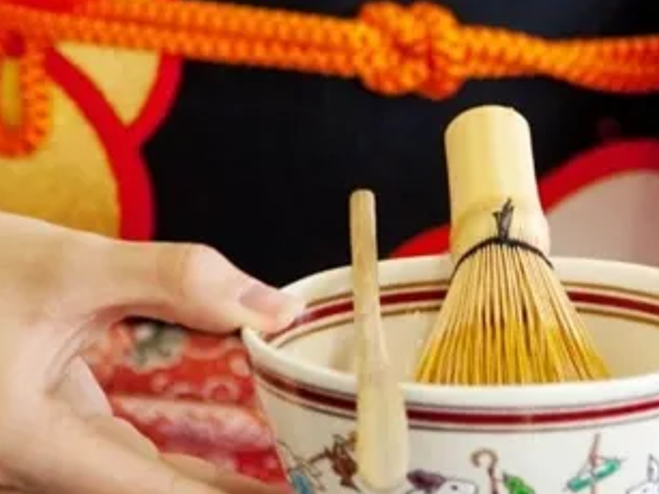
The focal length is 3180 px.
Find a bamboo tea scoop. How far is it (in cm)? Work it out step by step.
Position in the image: (374, 359)
Edges: (359, 192), (387, 490)
Apparent span = √((387 - 359)² + (490 - 192)²) = 299 px
Physical span ≈ 7.2 cm
Depth = focal length × physical span / apparent span = 3180 × 7.2 / 299 = 76.6 cm
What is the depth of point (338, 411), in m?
0.779
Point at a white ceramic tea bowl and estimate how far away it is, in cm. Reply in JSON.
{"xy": [509, 452], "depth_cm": 77.2}
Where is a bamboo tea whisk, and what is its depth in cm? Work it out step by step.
Position in the image: (503, 269)
Edges: (484, 108), (516, 383)
Apparent span = √((516 - 484)² + (383 - 108)²) = 277 px
Physical span ≈ 7.1 cm
Depth = focal length × physical span / apparent span = 3180 × 7.1 / 277 = 81.5 cm
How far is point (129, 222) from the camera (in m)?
1.063
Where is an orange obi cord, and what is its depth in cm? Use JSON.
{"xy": [245, 37], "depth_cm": 104.0}
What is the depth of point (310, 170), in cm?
105.0
